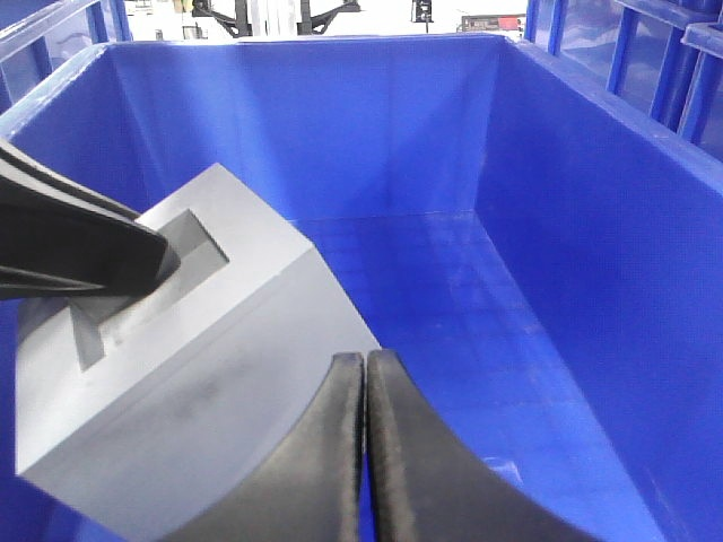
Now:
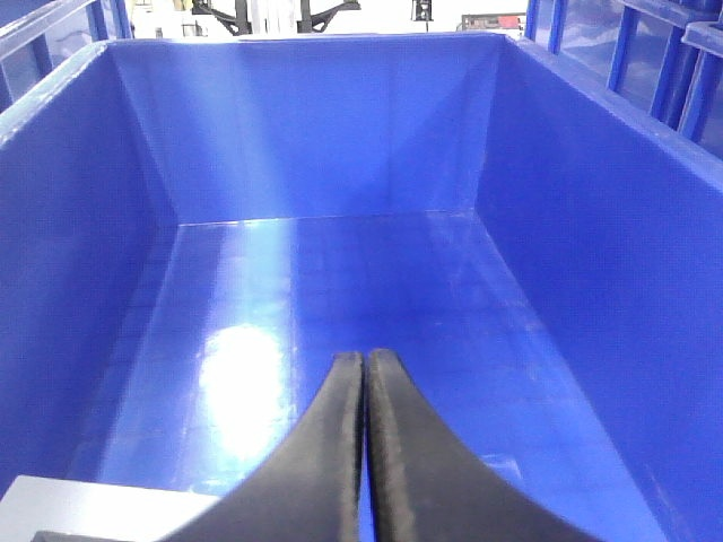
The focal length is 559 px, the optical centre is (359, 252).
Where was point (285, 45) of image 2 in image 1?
[285, 47]
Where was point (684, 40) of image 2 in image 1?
[683, 41]
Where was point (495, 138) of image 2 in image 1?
[495, 139]
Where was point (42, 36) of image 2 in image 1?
[42, 39]
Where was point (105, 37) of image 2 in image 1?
[105, 40]
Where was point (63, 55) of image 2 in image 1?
[63, 58]
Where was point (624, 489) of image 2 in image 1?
[624, 492]
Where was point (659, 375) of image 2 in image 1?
[659, 377]
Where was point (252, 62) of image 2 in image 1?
[252, 65]
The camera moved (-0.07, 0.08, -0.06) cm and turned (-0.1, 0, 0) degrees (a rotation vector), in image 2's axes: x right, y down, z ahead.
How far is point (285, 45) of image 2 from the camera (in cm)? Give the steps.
Same point in image 1: (285, 47)
Lens distortion: small
With the camera's turn undone = (285, 47) rotated by (0.1, 0, 0) degrees = (285, 46)
Disparity in y = 46 - 45 = 1 px, too small to triangulate
Depth by eye: about 46.3 cm
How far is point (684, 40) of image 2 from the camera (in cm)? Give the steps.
Same point in image 1: (683, 41)
Lens distortion: small
With the camera's turn undone = (683, 41) rotated by (0.1, 0, 0) degrees = (683, 40)
Disparity in x = 683 - 684 = -1 px, too small to triangulate
Depth by eye: about 48.4 cm
